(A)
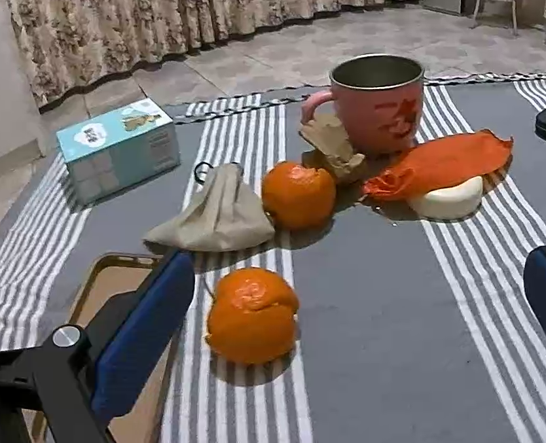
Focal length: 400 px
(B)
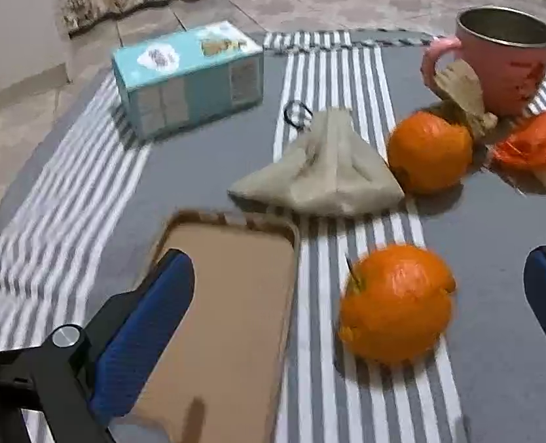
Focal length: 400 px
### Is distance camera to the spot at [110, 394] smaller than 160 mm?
yep

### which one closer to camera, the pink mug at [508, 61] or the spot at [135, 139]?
pink mug at [508, 61]

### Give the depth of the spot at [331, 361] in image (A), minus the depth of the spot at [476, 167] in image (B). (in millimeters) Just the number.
-31

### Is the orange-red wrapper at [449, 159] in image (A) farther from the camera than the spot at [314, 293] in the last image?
yep

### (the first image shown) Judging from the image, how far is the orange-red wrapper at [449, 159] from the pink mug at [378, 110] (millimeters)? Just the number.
66

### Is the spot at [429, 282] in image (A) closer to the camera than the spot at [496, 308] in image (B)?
nope

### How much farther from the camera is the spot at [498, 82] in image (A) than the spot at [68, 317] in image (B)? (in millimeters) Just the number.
213

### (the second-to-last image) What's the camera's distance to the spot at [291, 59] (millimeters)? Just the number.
1954

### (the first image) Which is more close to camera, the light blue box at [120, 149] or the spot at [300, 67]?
light blue box at [120, 149]

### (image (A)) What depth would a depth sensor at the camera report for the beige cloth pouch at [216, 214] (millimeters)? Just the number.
268

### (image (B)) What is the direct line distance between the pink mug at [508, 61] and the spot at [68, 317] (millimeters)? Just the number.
305

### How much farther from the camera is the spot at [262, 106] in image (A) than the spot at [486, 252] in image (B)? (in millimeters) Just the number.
239

